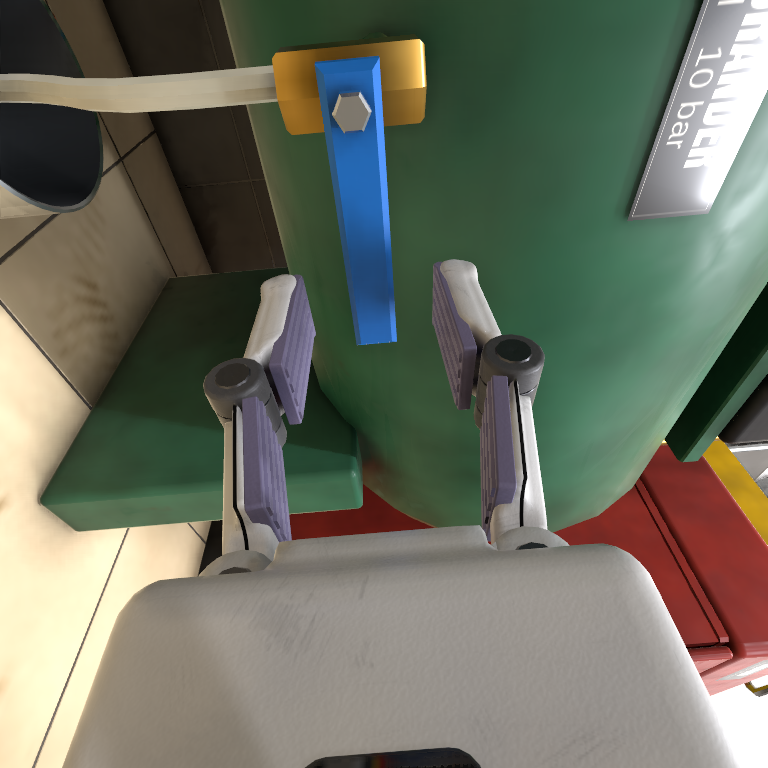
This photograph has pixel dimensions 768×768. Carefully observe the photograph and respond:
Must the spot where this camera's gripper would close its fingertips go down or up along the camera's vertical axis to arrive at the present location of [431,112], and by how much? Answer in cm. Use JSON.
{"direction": "up", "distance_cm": 9.0}

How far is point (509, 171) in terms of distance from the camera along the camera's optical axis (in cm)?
17.6

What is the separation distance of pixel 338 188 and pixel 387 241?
2.2cm

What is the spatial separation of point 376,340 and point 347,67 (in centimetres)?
8.6

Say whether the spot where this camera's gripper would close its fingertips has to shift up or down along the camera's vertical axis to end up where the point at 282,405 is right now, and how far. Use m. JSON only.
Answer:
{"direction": "down", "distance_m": 0.026}

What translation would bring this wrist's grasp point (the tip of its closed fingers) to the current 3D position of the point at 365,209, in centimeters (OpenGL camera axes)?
(-0.2, 3.3, 0.8)

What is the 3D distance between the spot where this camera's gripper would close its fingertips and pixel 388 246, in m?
0.026

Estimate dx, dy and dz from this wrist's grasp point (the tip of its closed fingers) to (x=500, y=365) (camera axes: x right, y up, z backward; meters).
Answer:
(0.031, -0.015, 0.036)

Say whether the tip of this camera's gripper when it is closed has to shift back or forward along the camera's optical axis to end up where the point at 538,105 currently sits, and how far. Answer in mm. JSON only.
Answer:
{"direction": "forward", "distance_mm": 23}

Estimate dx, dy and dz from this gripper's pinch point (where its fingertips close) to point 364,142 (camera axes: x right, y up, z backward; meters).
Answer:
(-0.002, 0.046, 0.021)

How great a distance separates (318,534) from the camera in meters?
0.624

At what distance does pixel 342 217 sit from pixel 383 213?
0.013 meters

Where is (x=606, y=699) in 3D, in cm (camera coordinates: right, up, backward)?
(2.3, -3.3, -4.4)

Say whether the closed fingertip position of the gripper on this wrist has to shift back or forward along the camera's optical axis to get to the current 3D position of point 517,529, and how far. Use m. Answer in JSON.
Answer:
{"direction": "back", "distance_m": 0.064}

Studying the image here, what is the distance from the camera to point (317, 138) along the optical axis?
0.682 ft

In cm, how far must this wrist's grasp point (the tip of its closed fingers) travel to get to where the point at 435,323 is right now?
2.3

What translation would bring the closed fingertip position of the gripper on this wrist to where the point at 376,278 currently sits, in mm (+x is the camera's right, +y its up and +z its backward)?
(1, 17, -9)

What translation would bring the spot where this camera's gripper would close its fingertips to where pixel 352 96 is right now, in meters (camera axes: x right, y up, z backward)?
(-0.004, 0.051, 0.031)

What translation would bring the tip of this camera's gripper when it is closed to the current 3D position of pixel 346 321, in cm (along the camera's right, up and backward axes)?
(-2.2, 2.3, -15.3)

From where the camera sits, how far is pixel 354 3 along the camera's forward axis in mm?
157
